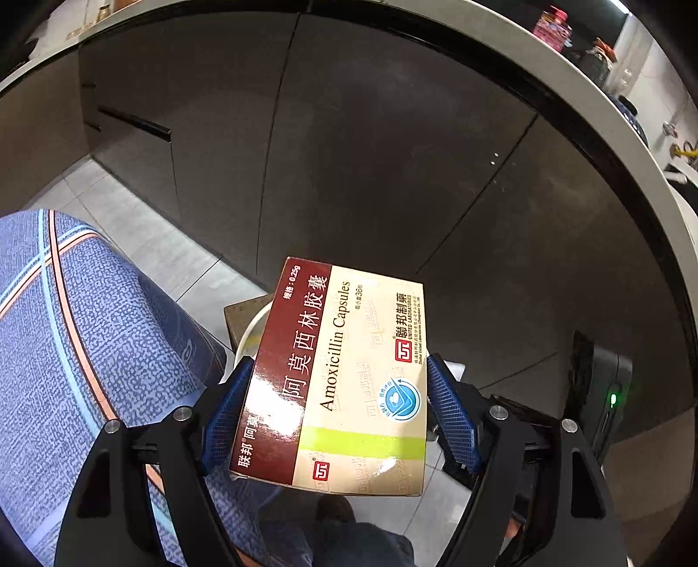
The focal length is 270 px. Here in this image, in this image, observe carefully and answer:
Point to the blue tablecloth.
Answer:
(87, 331)

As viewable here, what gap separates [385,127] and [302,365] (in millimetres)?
314

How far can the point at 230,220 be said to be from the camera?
589 mm

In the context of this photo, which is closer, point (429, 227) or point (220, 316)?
point (429, 227)

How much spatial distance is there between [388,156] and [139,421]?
36.6 centimetres

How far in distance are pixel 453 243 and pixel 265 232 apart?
15.18 inches

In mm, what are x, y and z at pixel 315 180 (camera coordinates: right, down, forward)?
(-44, -177, 401)

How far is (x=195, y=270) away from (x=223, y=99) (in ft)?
1.72

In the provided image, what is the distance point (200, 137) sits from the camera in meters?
0.43

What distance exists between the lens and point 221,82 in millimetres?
324

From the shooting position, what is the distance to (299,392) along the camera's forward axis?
9.0 centimetres

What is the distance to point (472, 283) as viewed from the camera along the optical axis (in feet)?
1.28

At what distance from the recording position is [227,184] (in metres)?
0.51

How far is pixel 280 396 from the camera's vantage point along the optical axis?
0.09 metres

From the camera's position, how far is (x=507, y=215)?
0.29 metres

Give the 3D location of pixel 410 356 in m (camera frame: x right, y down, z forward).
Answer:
(0.027, 0.026, 0.104)

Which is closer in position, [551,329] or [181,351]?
[181,351]

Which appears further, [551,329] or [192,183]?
[192,183]

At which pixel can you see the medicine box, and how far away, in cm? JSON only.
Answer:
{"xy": [344, 375], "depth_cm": 9.5}
